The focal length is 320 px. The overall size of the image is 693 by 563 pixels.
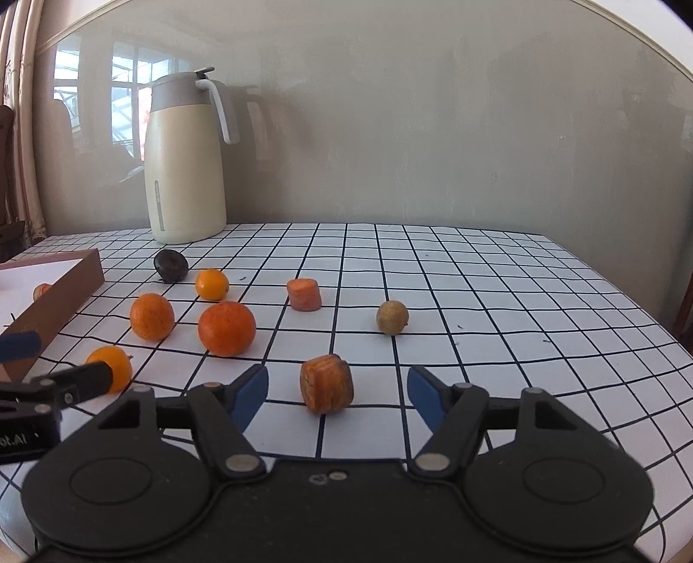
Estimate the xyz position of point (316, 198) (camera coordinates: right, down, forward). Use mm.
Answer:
(-39, -171, 561)

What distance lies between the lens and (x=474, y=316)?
0.919 ft

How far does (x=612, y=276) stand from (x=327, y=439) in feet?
2.575

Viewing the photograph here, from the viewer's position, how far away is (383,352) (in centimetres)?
23.6

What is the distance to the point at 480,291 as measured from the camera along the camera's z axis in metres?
0.324

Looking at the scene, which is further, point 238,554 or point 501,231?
point 501,231

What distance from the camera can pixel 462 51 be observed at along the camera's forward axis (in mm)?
419

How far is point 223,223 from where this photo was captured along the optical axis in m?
0.504

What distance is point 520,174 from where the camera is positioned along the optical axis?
50.7cm

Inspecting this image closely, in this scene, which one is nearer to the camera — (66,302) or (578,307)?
(66,302)

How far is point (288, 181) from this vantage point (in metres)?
0.550

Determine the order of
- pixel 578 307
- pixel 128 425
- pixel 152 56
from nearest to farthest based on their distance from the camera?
1. pixel 128 425
2. pixel 578 307
3. pixel 152 56

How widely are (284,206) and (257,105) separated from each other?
19.6 centimetres

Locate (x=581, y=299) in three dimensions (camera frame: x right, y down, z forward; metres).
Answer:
(0.285, 0.006, 0.304)

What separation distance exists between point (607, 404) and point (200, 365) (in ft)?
0.994

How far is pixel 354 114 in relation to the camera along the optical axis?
1.612ft

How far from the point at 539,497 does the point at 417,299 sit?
0.894ft
